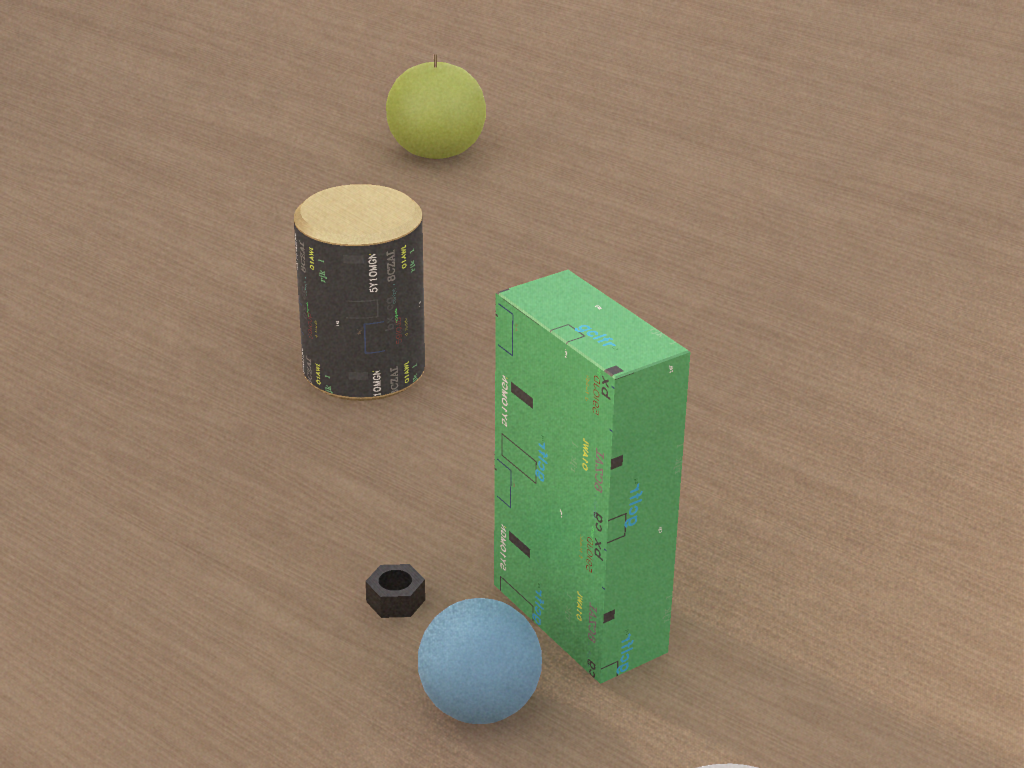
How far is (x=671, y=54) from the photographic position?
1.526 metres

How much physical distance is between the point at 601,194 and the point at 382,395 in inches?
12.59

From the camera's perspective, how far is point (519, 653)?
2.564 ft

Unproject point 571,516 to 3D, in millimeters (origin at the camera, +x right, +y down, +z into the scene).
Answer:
(27, 61, 807)

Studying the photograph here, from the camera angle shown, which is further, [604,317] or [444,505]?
[444,505]

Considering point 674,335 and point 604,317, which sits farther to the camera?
point 674,335

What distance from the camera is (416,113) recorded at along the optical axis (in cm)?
129.3

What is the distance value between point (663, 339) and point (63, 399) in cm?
43.0

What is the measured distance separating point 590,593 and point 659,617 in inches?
1.65

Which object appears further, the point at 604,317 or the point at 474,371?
the point at 474,371

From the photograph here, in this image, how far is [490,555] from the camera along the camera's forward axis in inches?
36.08

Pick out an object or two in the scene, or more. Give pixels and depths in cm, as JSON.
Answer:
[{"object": "can", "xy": [360, 291], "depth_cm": 100.0}, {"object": "box", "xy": [587, 470], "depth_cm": 78.3}]

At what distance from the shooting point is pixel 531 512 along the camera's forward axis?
838mm

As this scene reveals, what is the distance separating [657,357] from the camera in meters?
0.756

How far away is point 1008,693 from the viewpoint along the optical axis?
83.0 centimetres

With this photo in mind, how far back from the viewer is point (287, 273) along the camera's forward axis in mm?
1178

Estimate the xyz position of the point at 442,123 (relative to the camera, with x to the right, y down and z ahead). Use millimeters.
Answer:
(-51, -192, 1293)

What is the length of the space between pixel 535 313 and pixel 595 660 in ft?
0.555
